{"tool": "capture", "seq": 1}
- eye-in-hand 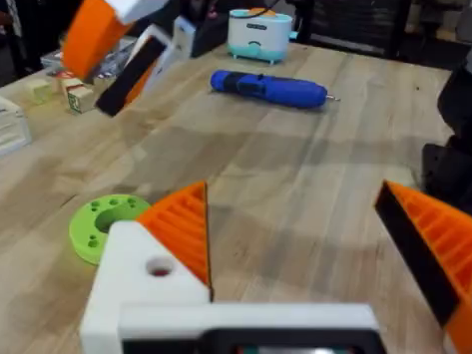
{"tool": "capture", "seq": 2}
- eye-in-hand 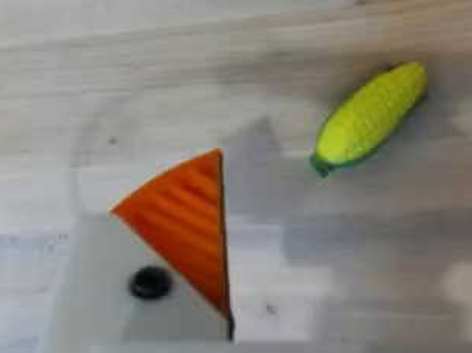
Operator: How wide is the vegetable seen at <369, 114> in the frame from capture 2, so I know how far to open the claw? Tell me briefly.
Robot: 1.4 in, roughly.
